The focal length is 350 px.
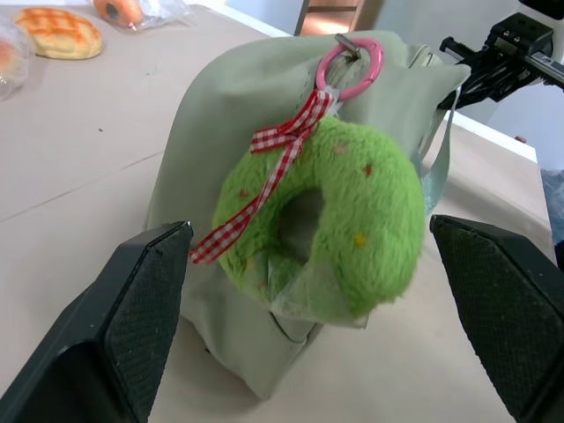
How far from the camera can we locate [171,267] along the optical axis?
8.5 centimetres

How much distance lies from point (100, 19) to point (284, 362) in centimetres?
60.9

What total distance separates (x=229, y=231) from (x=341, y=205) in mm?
39

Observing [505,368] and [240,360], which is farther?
[240,360]

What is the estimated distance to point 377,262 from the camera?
85 mm

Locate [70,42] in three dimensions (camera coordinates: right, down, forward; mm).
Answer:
(-252, -200, 408)

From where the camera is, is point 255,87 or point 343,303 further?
point 255,87

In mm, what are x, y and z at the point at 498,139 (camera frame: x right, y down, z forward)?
(407, -136, 658)

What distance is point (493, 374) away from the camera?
0.073m

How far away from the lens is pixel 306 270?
0.324ft

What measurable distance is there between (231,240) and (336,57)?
0.078 meters

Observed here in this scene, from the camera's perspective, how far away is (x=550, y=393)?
0.061m

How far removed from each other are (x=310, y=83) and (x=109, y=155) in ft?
0.795

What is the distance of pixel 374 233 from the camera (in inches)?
3.44

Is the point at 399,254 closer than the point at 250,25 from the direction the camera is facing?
Yes

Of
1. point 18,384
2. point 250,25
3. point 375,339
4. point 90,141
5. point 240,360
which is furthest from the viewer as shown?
point 250,25

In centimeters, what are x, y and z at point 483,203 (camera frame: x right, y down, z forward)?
(24.9, -1.0, 43.4)

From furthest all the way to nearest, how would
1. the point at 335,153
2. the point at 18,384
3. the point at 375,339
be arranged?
the point at 375,339 → the point at 335,153 → the point at 18,384

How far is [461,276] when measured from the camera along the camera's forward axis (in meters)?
0.086

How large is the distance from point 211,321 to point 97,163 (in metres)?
0.198

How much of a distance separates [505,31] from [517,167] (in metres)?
0.358

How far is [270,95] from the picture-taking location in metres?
0.126

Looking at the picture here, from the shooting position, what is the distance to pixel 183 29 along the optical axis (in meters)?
0.634
